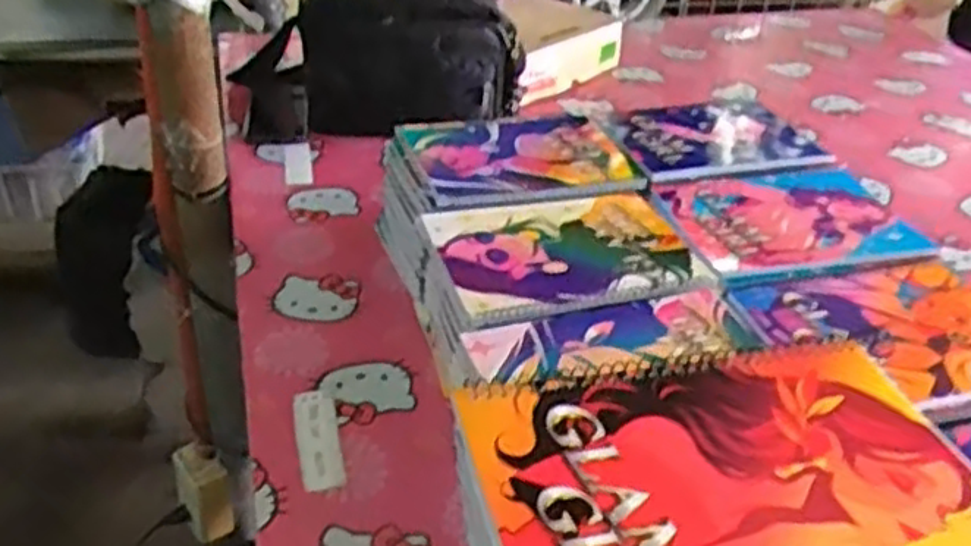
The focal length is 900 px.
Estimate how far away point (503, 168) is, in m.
0.857
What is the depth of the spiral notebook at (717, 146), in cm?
94.0
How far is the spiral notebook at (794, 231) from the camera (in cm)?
78.5
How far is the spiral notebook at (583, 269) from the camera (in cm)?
72.3
